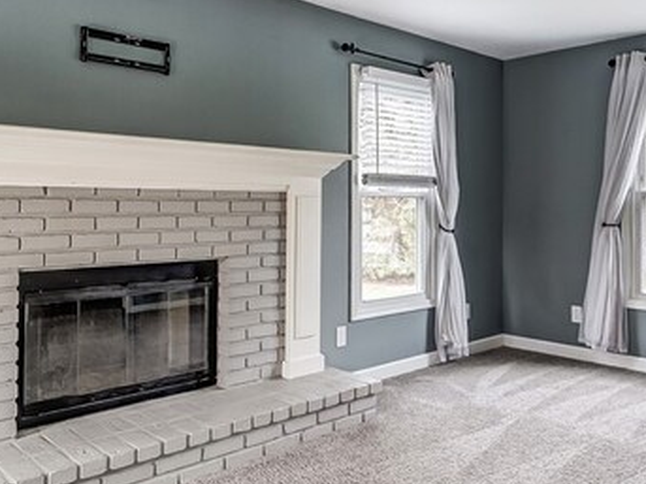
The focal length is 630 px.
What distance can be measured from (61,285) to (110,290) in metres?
0.24

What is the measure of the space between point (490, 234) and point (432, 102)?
135cm

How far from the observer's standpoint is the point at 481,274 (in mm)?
5271

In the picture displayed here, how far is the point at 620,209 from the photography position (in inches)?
180

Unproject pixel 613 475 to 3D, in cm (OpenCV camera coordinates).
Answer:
(133, 106, 287)

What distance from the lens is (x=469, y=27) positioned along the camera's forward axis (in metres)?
4.37

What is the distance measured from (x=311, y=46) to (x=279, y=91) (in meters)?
0.41

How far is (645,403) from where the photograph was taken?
152 inches

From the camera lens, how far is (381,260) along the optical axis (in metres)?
4.50

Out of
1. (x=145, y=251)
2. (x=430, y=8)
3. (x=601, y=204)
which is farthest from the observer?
(x=601, y=204)

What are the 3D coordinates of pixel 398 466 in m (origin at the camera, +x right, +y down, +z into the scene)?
(0.36, 1.05, 2.99)

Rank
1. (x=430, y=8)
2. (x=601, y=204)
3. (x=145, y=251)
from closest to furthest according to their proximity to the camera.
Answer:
(x=145, y=251), (x=430, y=8), (x=601, y=204)

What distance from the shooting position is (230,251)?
3533 millimetres

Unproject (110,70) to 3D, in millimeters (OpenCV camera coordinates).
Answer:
(-1033, -839, 3090)

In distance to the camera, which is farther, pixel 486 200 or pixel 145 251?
pixel 486 200

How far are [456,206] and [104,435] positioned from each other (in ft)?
9.96

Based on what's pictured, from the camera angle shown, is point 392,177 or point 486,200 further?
point 486,200

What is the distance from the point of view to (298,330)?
3.72 m

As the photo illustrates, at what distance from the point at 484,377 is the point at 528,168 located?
6.10 feet

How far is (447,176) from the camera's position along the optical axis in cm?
471

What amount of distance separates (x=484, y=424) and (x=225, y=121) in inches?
87.7

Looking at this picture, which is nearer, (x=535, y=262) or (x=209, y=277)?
(x=209, y=277)

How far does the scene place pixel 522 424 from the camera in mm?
3516
